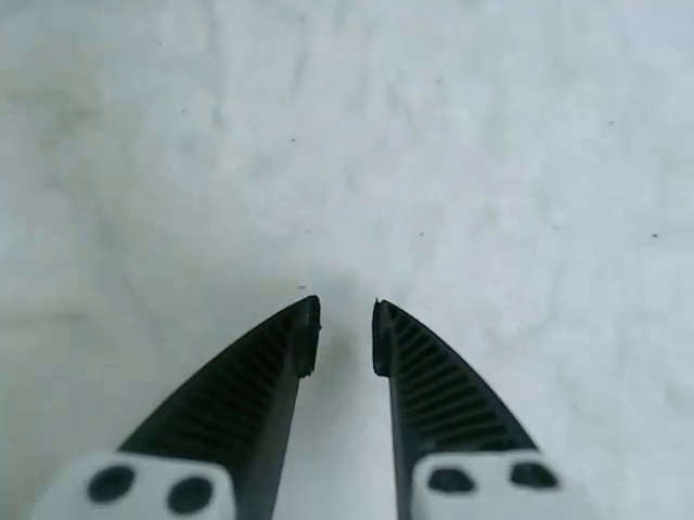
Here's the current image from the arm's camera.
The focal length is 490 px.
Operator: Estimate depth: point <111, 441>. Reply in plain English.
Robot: The depth at point <111, 441> is 14.1 cm.
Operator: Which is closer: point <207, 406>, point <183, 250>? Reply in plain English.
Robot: Between point <207, 406> and point <183, 250>, the one that comes first in depth is point <207, 406>.
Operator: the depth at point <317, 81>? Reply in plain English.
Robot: The distance between the lens and point <317, 81> is 14.9 cm.
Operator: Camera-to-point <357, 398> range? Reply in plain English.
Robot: From the look of it, point <357, 398> is 14.2 cm from the camera.
